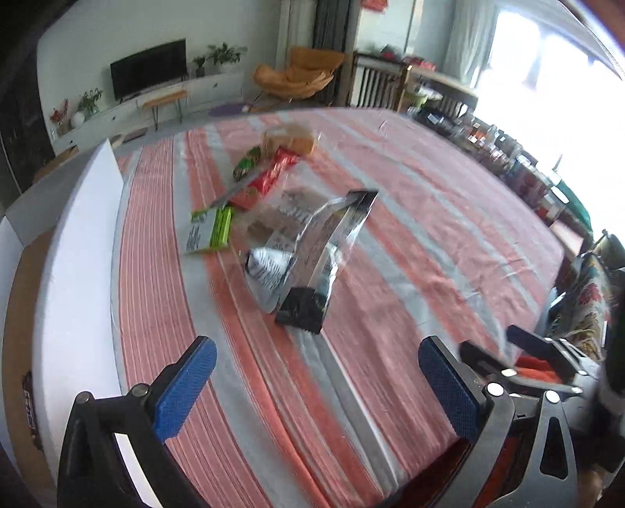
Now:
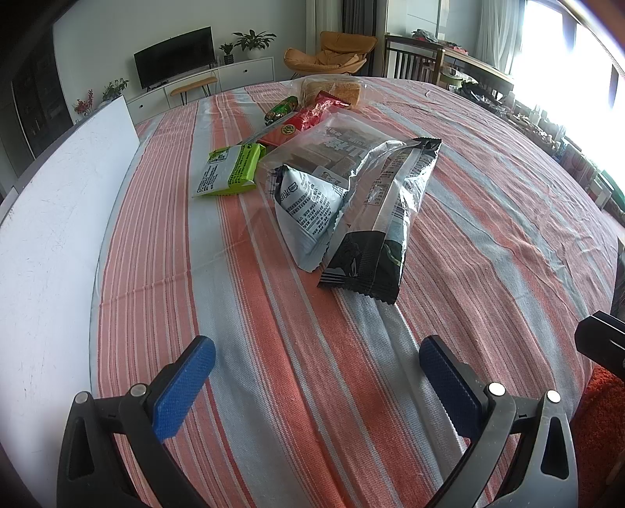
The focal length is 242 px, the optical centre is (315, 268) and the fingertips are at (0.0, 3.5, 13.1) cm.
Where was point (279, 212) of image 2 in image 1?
[247, 277]
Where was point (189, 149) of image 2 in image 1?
[171, 199]
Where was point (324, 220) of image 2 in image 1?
[276, 279]
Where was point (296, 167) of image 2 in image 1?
[257, 242]
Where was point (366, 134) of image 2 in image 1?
[312, 196]
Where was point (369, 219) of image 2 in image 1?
[307, 276]
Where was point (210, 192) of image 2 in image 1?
[196, 250]
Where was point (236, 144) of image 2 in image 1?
[211, 204]
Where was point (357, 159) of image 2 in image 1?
[302, 223]
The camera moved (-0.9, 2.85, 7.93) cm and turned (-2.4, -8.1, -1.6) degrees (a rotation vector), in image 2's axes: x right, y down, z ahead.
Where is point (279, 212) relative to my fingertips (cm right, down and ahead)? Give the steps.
In image 1: (247, 277)
Lens distortion: small
With the camera's turn undone = (247, 277) rotated by (2.4, 8.1, 1.6) degrees = (283, 265)
Disparity in y = 265 - 212 = 53 px
Pixels from centre = 265 - 268 = -3 px
Depth = (focal length · move down - pixels from centre · move ahead) / disparity = (242 · 2.85 - (-3) · 7.93) / 53 = (689.7 - (-23.79)) / 53 = 713.49 / 53 = 13.5 cm
Right of the camera = (x - centre x) · depth / focal length = (279 - 315) · 13.5 / 242 = -2.0 cm
Down from the camera = (y - centre y) · depth / focal length = (212 - 268) · 13.5 / 242 = -3.1 cm
From the fingertips = (right, down, depth) - fingertips = (-2.0, -3.1, 13.5) - (0.0, 3.5, 13.1) = (-2.0, -6.6, 0.4) cm
Would the fingertips close on that exact spot? no
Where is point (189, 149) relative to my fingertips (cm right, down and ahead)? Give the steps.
In image 1: (171, 199)
Lens distortion: too large to triangulate
Depth by eye ≈ 24.3 cm
Right of the camera ≈ -15.6 cm
Down from the camera ≈ -14.7 cm
From the fingertips = (right, down, depth) - fingertips = (-15.6, -14.7, 24.3) - (0.0, 3.5, 13.1) = (-15.6, -18.2, 11.2) cm
Would the fingertips close on that exact spot? no
